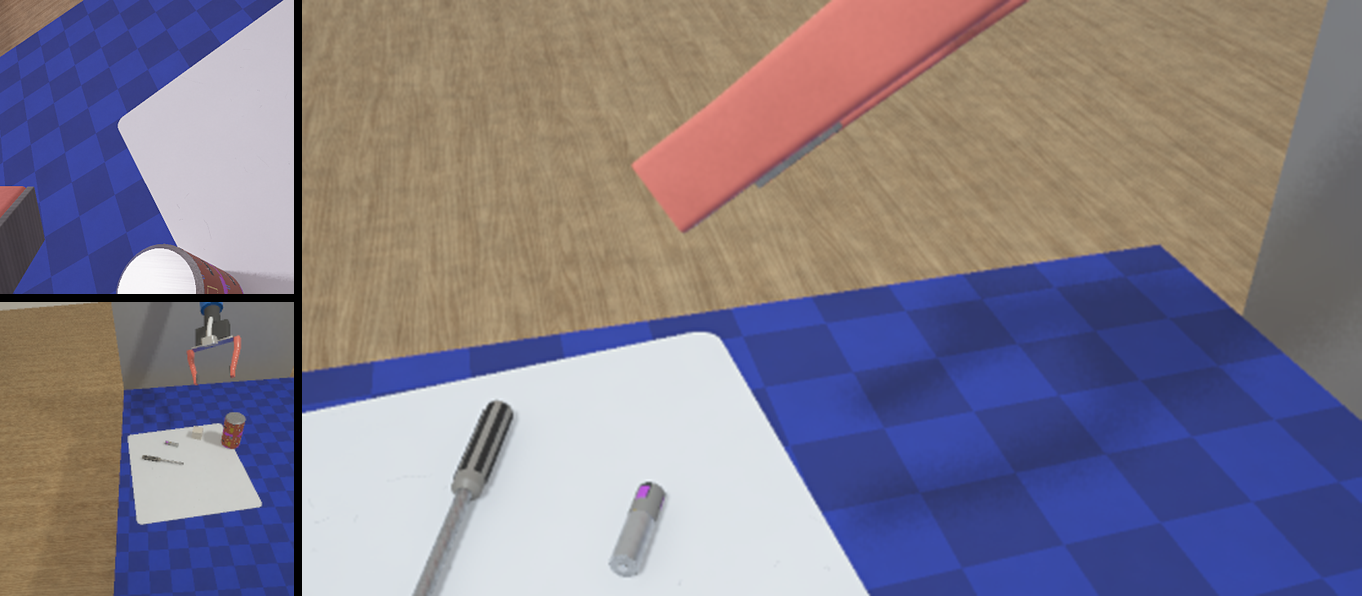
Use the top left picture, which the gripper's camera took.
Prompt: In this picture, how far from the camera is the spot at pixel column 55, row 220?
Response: about 468 mm

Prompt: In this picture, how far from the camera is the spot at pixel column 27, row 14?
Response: about 2401 mm

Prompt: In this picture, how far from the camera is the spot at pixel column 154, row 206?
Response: about 405 mm

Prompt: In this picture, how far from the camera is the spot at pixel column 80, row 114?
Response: about 541 mm

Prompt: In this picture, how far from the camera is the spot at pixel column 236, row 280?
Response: about 323 mm

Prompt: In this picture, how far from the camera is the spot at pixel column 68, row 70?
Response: about 607 mm

